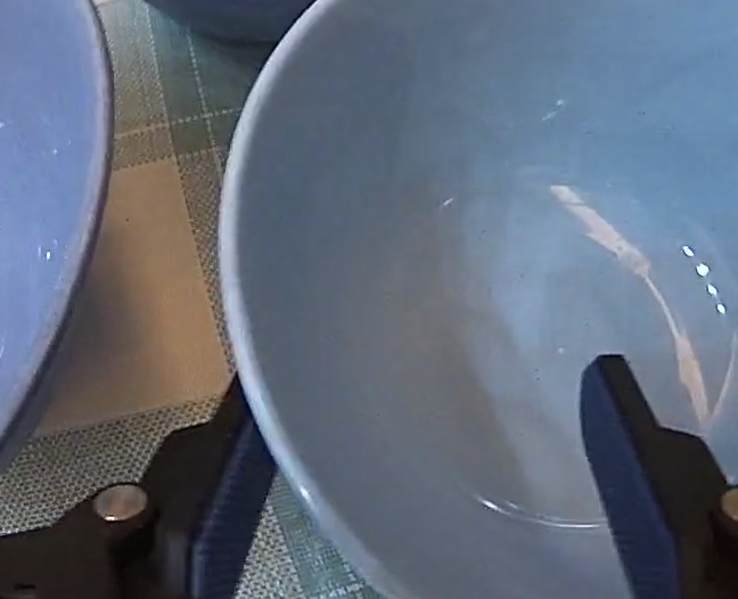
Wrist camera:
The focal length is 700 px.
the spot at pixel (105, 433) depth estimate - 0.171 m
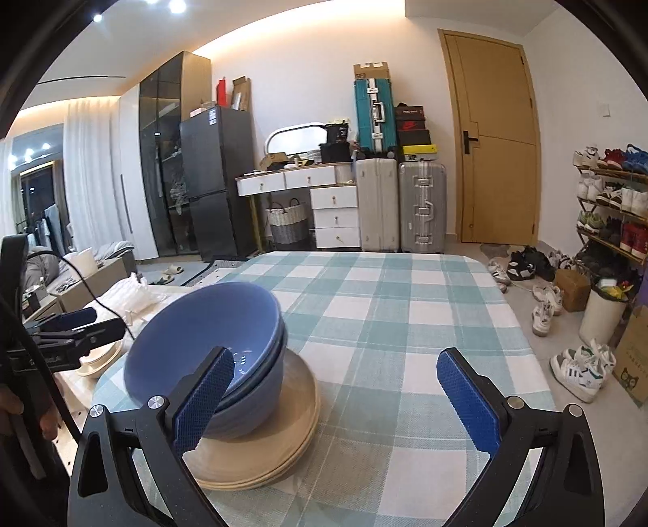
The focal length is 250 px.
the spot at pixel (281, 194) depth estimate - 2.155 m
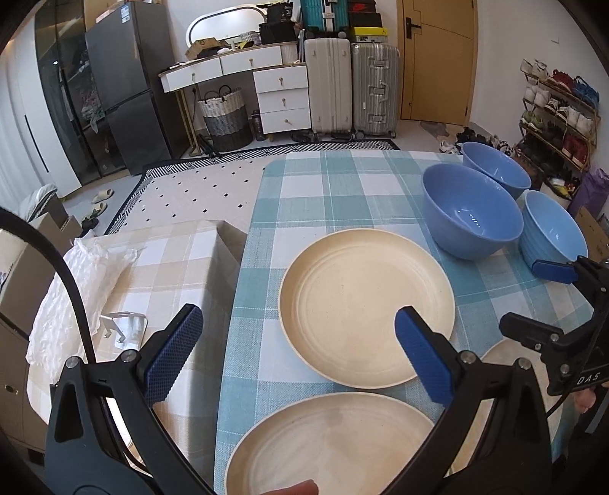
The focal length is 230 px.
the spot at pixel (106, 208) depth estimate - 1.431 m
